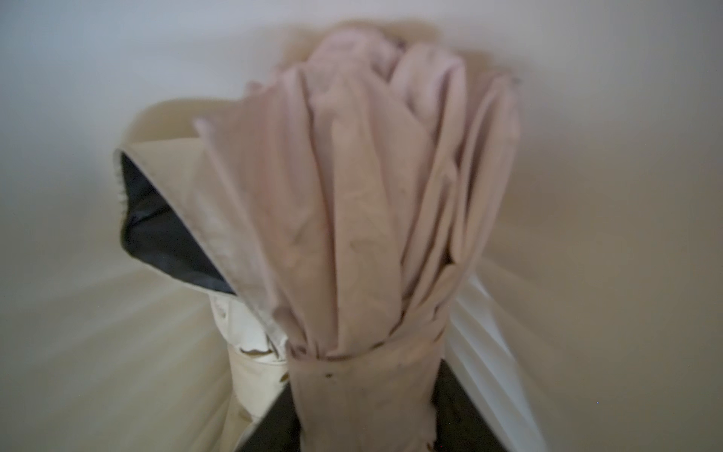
camera to pixel (222, 406) distance pls
[cm] A rough figure will do.
Answer: 18 centimeters
When you look at this photo, can you tell me which of the two, pixel (423, 400) or pixel (253, 331), is positioned farther away from the camera that took it?
Answer: Pixel (253, 331)
farther from camera: pixel (256, 414) than pixel (411, 370)? (yes/no)
Answer: Yes
In the actual world, pixel (222, 406) is how far from pixel (256, 414), in cm? A rough figure will do.
Answer: 3 centimeters
Distance of pixel (433, 431) from the lens, in cm? A rough figure will do.
Answer: 8 centimeters
Is pixel (452, 428) more distant from the camera than 15 centimeters? (yes/no)
Answer: No
Please estimate how far pixel (423, 400) lies from pixel (253, 331). [cm] A rough figure will do.
Answer: 11 centimeters
